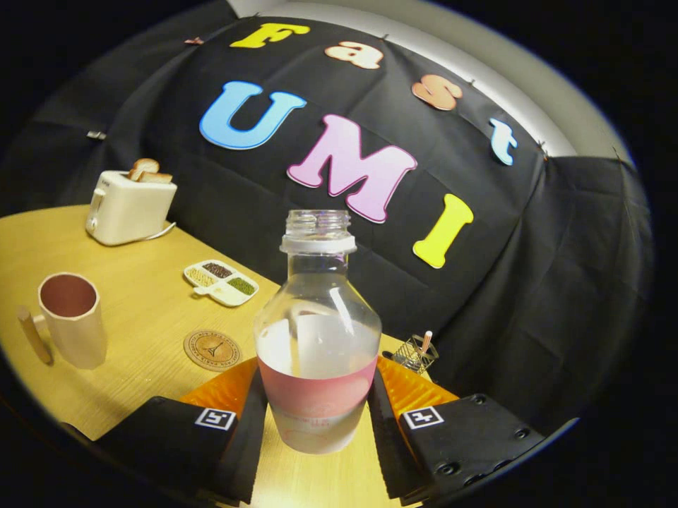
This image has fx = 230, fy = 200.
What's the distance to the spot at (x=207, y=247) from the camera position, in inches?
Along the camera's viewing axis, the spot at (x=207, y=247) is 25.8 in out.
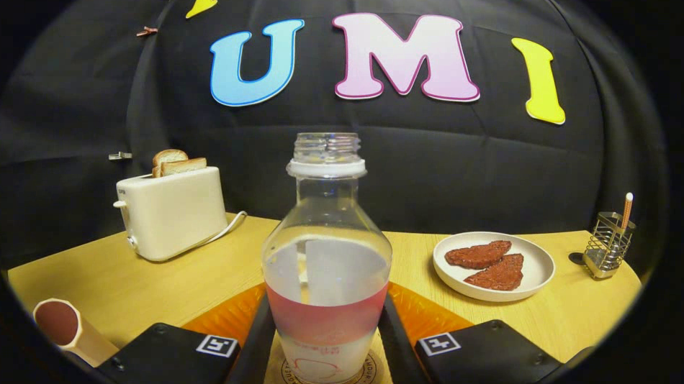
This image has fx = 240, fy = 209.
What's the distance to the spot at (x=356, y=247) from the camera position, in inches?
Along the camera's viewing axis, the spot at (x=356, y=247) is 3.6 in out.
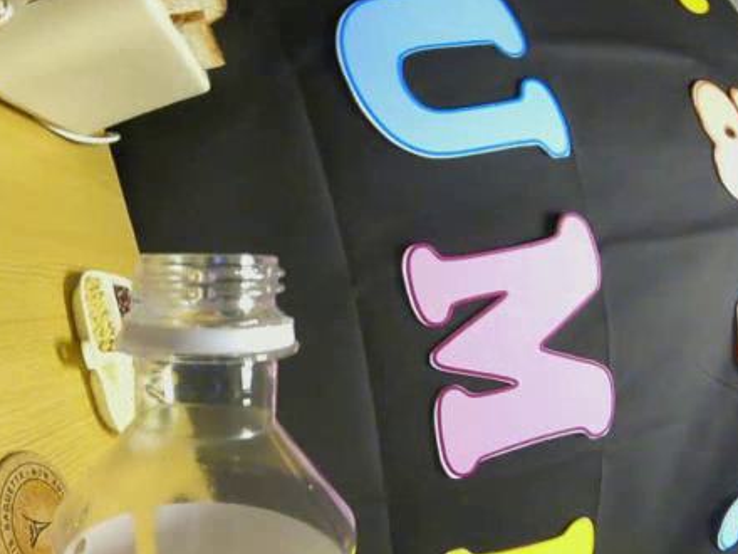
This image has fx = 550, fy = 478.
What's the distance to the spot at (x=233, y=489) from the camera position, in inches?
Along the camera's viewing axis, the spot at (x=233, y=489) is 3.3 in out.
